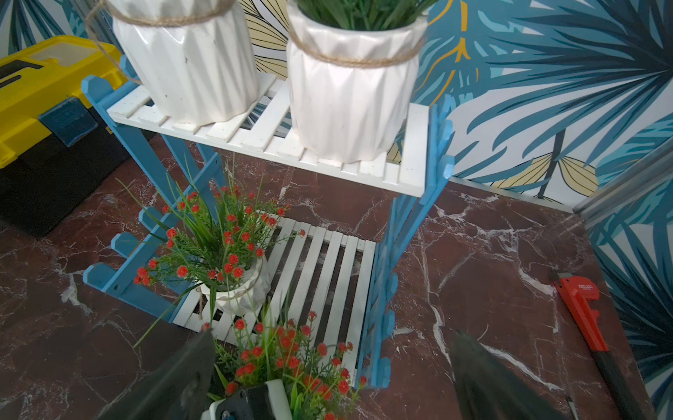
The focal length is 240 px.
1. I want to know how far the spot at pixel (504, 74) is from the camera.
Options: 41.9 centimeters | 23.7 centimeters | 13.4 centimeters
41.9 centimeters
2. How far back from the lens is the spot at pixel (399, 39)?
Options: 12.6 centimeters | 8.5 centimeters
12.6 centimeters
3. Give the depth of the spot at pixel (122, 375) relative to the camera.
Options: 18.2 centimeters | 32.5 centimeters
32.5 centimeters
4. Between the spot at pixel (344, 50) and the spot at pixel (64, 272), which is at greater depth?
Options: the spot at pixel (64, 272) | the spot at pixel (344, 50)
the spot at pixel (64, 272)
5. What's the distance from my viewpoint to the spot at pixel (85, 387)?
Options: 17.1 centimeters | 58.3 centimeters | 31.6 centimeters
31.6 centimeters
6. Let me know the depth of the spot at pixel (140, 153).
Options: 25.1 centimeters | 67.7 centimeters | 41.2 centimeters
25.1 centimeters
